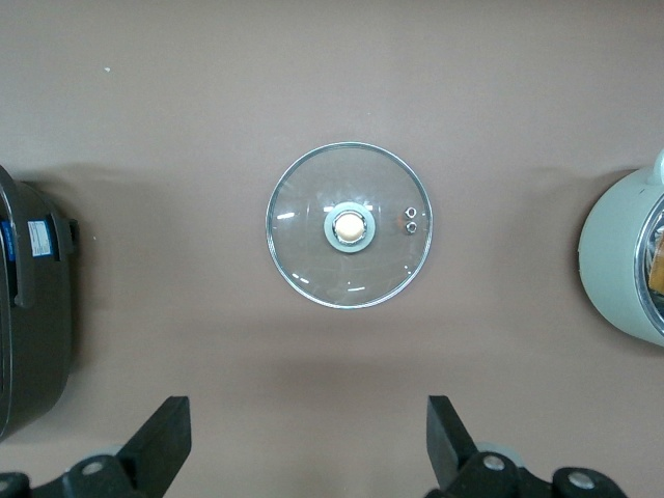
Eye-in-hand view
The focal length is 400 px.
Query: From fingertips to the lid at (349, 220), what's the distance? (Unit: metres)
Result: My estimate: 0.389m.
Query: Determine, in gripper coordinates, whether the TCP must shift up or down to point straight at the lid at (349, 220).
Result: Go up.
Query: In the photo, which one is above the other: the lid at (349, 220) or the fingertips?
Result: The lid at (349, 220) appears above the fingertips in the photo.
